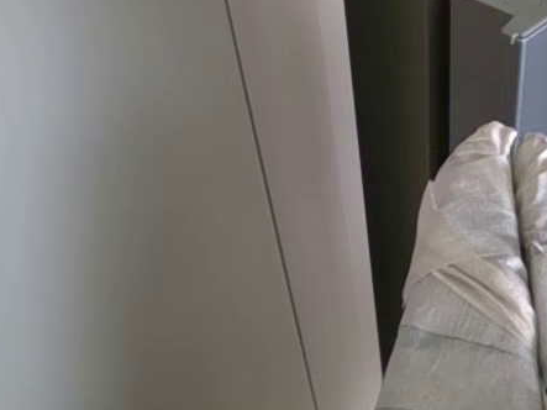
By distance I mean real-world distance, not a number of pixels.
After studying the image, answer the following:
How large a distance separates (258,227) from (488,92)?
0.463 ft

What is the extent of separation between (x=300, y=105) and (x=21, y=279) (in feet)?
0.505

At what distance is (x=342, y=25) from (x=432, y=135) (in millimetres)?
94

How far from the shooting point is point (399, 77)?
17.77 inches

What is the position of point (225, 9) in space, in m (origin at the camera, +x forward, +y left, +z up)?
(0.355, 0.019, 0.083)

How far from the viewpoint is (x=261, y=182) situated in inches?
16.82

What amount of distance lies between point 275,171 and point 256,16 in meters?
0.090

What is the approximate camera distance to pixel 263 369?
0.516 m

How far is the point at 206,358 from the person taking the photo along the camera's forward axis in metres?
0.468

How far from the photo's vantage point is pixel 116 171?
1.178 feet

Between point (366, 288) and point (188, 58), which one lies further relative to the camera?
point (366, 288)

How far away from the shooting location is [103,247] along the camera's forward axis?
37.6 centimetres

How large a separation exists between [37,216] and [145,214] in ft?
0.170

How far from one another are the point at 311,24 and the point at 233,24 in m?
0.049

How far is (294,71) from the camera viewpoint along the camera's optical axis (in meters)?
0.404

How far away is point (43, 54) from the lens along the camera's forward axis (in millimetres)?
310

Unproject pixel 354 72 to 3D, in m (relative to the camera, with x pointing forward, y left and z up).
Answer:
(0.467, -0.047, 0.077)

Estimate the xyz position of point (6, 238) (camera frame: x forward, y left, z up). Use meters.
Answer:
(0.340, 0.100, -0.013)

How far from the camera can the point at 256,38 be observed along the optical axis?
0.375 meters

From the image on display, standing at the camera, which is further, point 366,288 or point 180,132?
point 366,288
